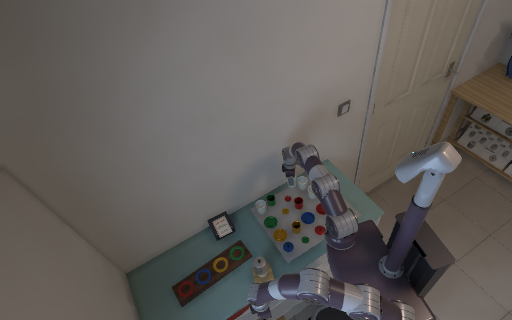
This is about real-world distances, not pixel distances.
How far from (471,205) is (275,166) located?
1.88 metres

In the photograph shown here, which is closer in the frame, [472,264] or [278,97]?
[278,97]

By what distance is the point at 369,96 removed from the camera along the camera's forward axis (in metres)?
1.88

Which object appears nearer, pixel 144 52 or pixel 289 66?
pixel 144 52

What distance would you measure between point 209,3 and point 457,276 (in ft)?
7.97

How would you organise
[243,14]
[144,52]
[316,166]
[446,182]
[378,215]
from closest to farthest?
[144,52], [243,14], [316,166], [378,215], [446,182]

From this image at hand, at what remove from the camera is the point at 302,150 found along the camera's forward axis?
4.355 feet

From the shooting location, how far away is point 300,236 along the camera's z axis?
5.622 feet

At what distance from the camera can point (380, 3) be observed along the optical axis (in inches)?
57.46

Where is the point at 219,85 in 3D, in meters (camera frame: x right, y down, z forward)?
(-0.149, -0.304, 1.277)

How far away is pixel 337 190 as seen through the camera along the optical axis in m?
1.23

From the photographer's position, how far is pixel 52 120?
1024 millimetres

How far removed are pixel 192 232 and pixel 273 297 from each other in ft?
2.98

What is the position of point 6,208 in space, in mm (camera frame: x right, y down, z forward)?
(-748, 145, 938)

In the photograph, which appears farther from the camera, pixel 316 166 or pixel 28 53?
pixel 316 166

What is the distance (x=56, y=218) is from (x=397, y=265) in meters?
1.32

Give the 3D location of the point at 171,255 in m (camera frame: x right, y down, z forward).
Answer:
(-0.473, 0.534, 1.750)

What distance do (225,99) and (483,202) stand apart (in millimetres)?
2470

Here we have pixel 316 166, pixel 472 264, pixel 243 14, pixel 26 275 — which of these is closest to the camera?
pixel 26 275

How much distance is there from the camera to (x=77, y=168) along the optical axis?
3.861 feet

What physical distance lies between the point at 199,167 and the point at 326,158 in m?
0.93

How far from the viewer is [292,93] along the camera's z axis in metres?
1.53

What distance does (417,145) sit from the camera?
2.74 metres
